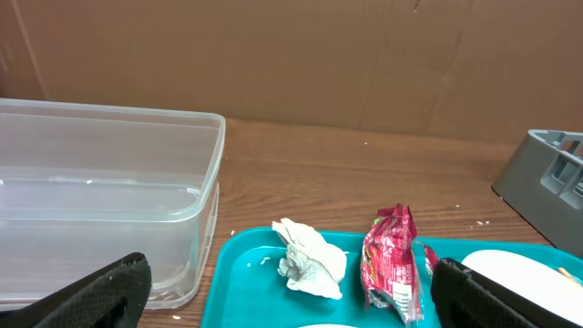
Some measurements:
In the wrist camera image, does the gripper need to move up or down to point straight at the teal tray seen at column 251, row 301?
Looks like down.

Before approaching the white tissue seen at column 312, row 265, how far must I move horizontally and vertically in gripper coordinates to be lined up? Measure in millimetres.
Move 18 mm right and 121 mm down.

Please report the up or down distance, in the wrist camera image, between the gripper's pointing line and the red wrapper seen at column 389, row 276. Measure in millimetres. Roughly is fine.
I'd say 149 mm down.

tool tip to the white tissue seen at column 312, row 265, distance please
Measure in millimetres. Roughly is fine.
It measures 174 mm.

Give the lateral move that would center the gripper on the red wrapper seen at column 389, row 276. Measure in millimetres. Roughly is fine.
94 mm right.

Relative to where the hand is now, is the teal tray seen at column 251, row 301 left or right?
Left!

